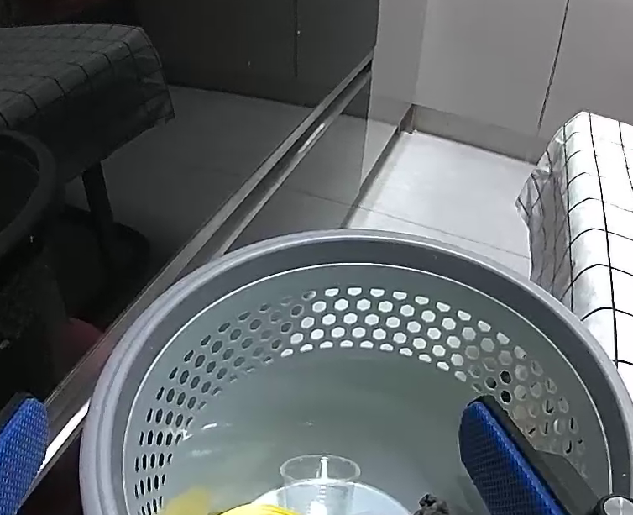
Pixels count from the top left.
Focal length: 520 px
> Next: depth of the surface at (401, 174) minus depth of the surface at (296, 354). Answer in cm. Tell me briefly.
89.0 cm, approximately.
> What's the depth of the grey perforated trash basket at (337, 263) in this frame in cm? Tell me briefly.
Maybe 31.7 cm.
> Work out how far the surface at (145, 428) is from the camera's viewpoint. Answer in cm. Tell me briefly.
Its depth is about 24.2 cm.
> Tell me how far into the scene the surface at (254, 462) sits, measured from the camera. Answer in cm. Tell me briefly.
Approximately 37.2 cm.
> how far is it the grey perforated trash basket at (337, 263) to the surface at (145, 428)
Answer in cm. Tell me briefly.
Roughly 15.0 cm.
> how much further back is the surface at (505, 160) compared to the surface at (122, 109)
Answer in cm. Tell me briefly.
106.4 cm, approximately.
